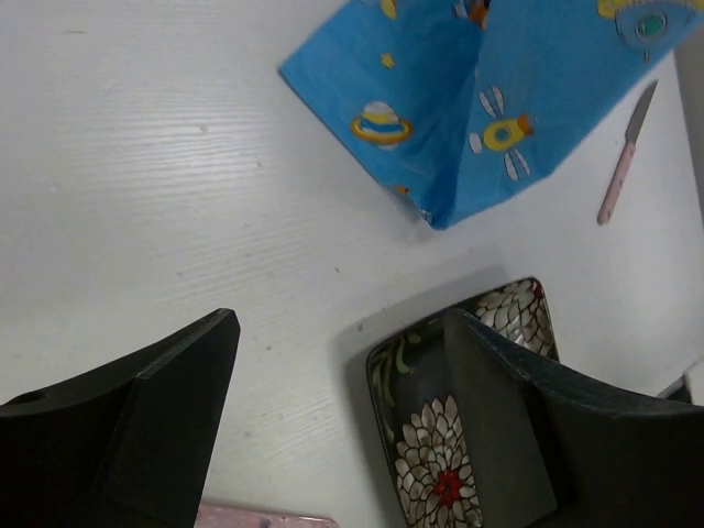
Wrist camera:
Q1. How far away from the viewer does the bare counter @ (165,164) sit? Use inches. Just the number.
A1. 10

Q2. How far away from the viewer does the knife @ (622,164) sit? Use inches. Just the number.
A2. 20

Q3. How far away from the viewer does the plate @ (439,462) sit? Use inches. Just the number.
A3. 13

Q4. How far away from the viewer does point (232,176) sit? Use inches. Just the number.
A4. 11

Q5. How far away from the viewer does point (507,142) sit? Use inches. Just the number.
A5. 10

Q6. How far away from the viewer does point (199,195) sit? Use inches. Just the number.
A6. 10

